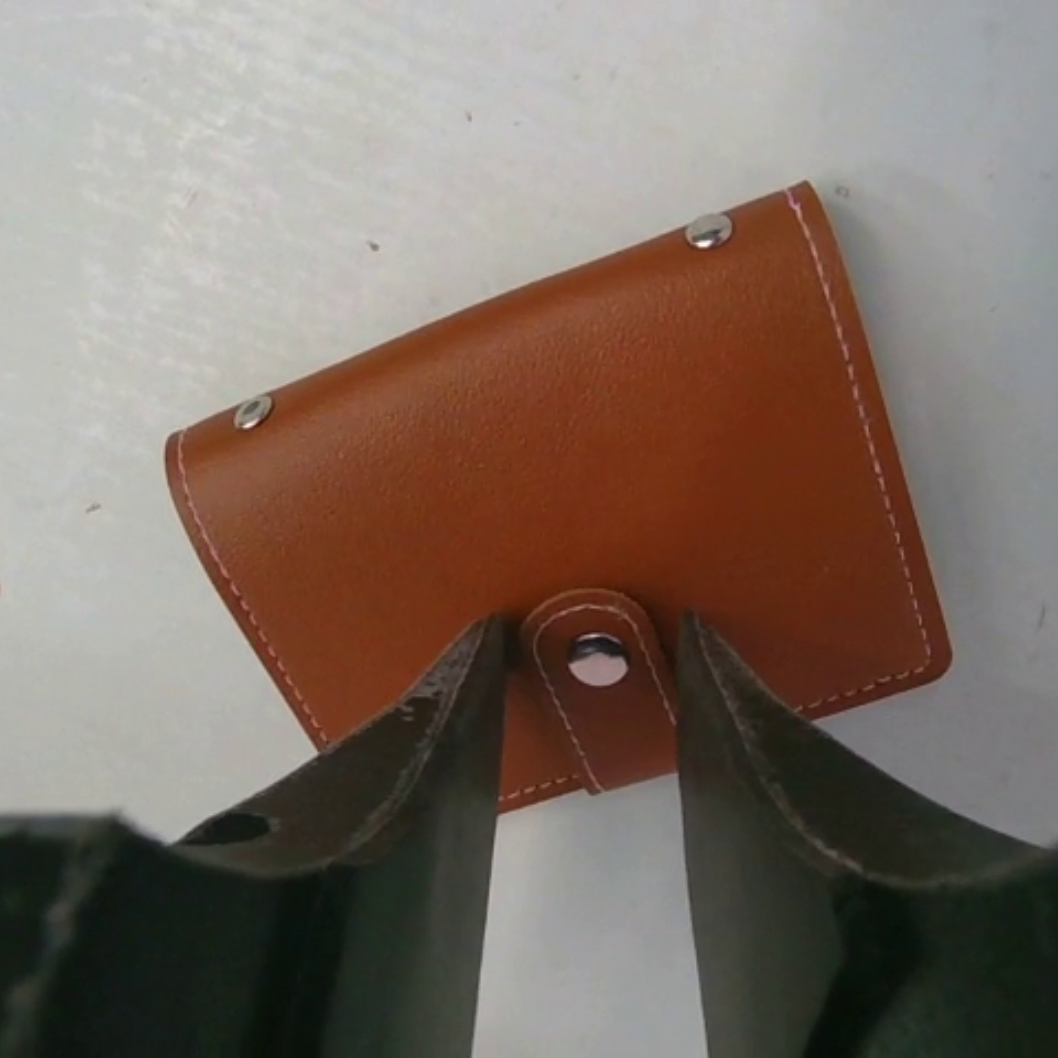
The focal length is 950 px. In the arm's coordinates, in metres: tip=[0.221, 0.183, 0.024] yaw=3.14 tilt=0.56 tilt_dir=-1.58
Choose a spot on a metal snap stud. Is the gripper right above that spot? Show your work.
Metal snap stud: pixel (600, 660)
Where the gripper would land: (588, 637)
Offset right in the image ≈ 0.002 m
Offset up in the image ≈ -0.001 m
Image right, in the arm's axes = (cos(yaw), sin(yaw)) = (cos(3.14), sin(3.14)) = (-1.000, 0.002)
Image up, in the arm's axes = (-sin(yaw), cos(yaw)) = (-0.002, -1.000)
Move = offset right × image right + offset up × image up = 0.002 × (-1.000, 0.002) + (-0.001) × (-0.002, -1.000) = (-0.002, 0.001) m
Target = tip + move = (0.221, 0.183) + (-0.002, 0.001) = (0.219, 0.184) m
Distance to move = √((-0.002)² + 0.001²) = 0.002 m
Lined up (within 0.02 m)? 0.002 < 0.02, so yes
